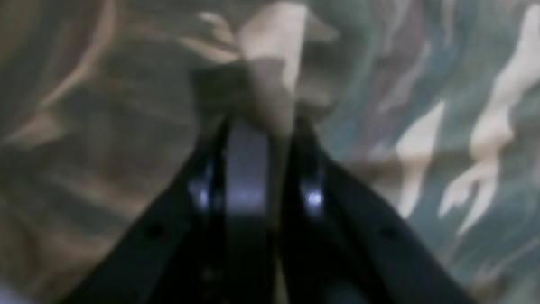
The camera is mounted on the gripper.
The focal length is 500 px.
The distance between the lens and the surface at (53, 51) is 7.1 inches.
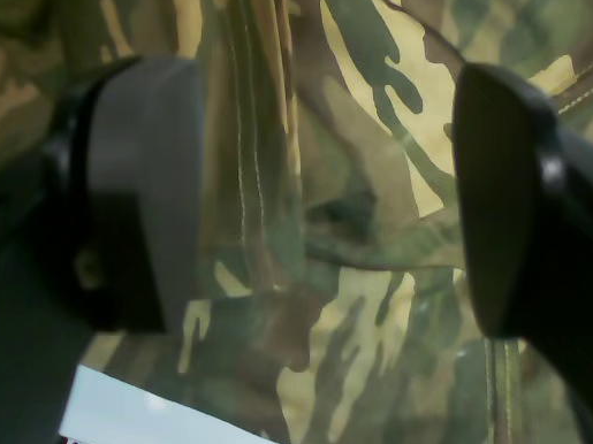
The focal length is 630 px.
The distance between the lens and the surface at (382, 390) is 7.4 inches.
